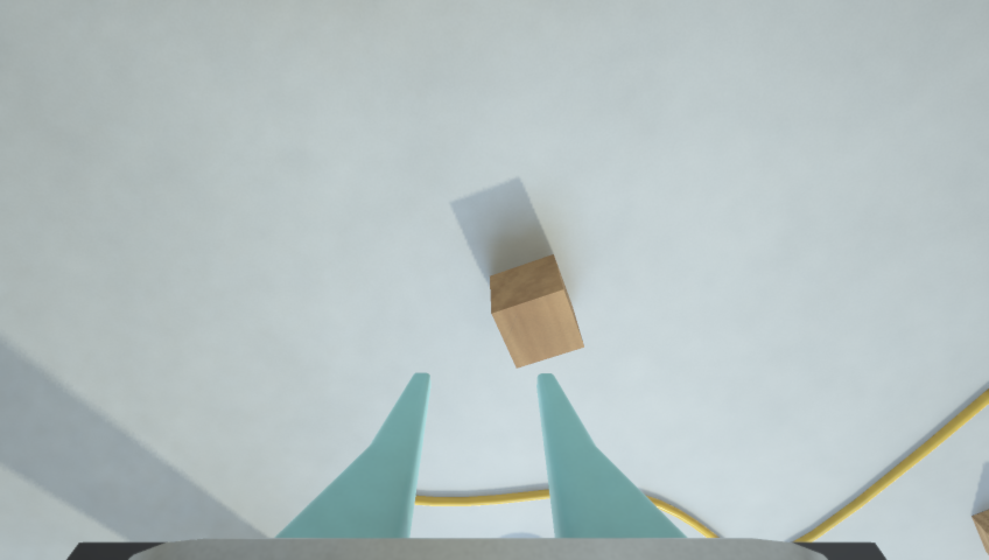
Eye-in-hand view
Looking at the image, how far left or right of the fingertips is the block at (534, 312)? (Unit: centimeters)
Estimate: 1.8 cm to the right.
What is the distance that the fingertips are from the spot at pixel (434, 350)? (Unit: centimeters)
11.2 cm in a straight line.
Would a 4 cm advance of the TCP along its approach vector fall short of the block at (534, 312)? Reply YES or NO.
YES
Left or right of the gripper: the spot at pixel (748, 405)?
Right for the spot at pixel (748, 405).
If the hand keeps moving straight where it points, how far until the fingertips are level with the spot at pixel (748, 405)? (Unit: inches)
Something like 3.8 in.
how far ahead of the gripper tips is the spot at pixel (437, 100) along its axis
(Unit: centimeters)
I'd say 9.0 cm.
